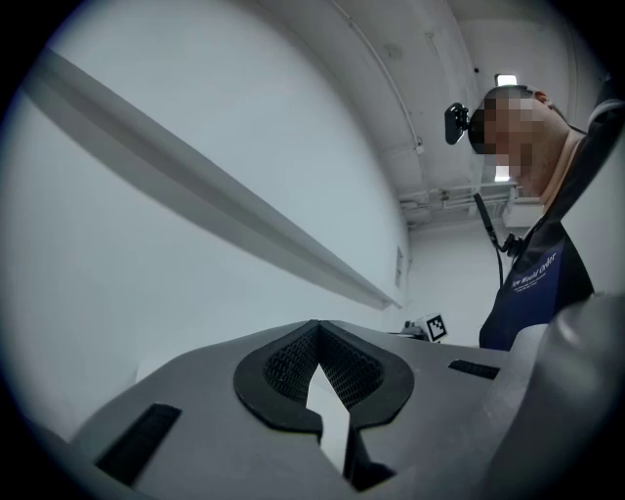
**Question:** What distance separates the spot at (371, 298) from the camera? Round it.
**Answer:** Depth: 164 centimeters.

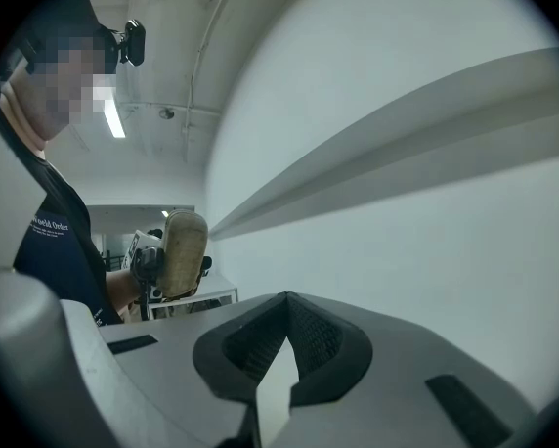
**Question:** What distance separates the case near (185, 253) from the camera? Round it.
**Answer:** Depth: 21 centimeters.

